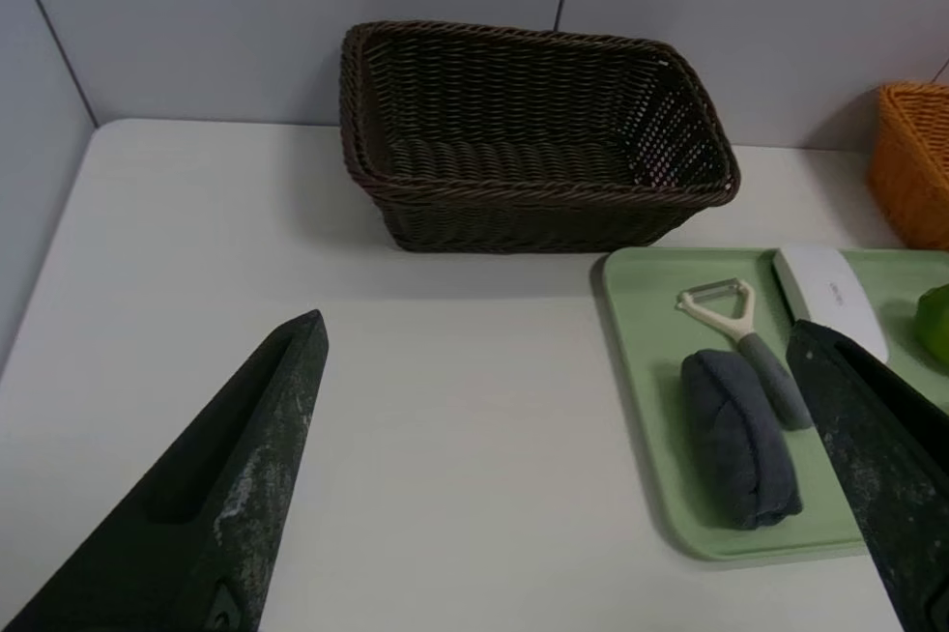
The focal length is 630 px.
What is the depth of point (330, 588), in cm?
35.3
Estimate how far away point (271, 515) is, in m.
0.093
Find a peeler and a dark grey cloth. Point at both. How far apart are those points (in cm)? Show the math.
Peeler: at (721, 288), depth ~ 52.2 cm
Dark grey cloth: at (742, 457), depth ~ 39.0 cm
Offset in the image plane ~ 12.4 cm
Depth offset = 52.2 - 39.0 = 13.2 cm
Straight-line distance = sqrt(offset in the image plane**2 + depth offset**2) = sqrt(12.4**2 + 13.2**2) = 18.1 cm
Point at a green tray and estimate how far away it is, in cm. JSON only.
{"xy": [647, 273], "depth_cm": 52.1}
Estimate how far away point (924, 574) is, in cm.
8.4
